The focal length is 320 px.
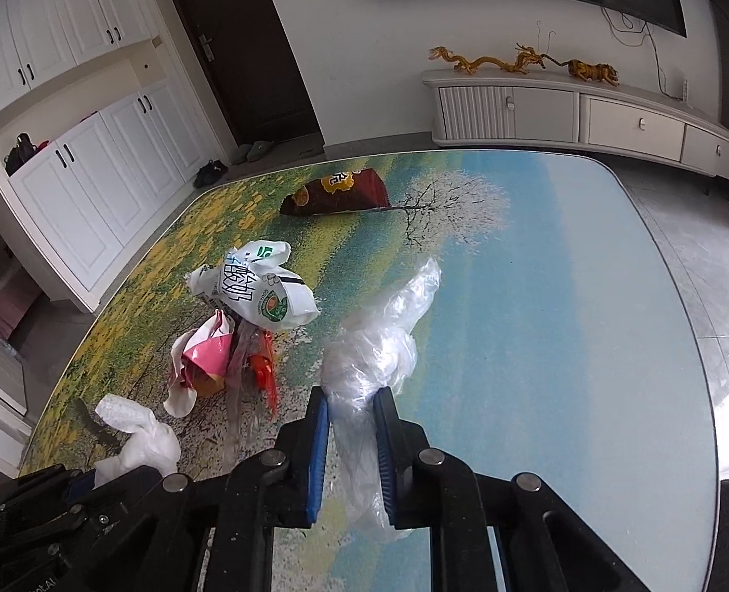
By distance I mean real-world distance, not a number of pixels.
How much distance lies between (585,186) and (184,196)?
241.4 centimetres

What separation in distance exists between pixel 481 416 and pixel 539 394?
0.106 feet

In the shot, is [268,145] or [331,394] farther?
[268,145]

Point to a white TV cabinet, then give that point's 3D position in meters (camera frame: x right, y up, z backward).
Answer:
(589,116), at (0.923, 0.749, -0.906)

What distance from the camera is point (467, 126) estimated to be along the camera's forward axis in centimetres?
112.0

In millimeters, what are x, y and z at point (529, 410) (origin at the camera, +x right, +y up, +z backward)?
(81, -54, -133)

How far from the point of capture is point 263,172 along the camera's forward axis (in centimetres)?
184.4

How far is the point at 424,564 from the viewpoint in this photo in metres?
0.10

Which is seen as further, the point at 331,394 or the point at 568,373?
the point at 568,373

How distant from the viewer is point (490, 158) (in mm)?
309

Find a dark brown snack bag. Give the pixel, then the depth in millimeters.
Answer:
(340, 193), 270 millimeters

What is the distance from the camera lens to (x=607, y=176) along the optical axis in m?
0.25

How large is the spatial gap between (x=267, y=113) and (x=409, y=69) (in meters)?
1.33

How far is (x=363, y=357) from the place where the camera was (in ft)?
0.36

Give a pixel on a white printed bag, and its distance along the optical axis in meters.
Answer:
[256,292], 0.176 meters

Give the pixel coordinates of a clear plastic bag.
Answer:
[381,339]

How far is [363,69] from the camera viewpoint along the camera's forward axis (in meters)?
1.25

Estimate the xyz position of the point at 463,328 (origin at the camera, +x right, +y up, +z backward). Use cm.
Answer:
(5.7, -1.8, -17.6)

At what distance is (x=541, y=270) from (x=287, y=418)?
183mm

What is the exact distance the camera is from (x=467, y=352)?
0.17 meters

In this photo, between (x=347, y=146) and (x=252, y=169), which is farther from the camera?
(x=252, y=169)
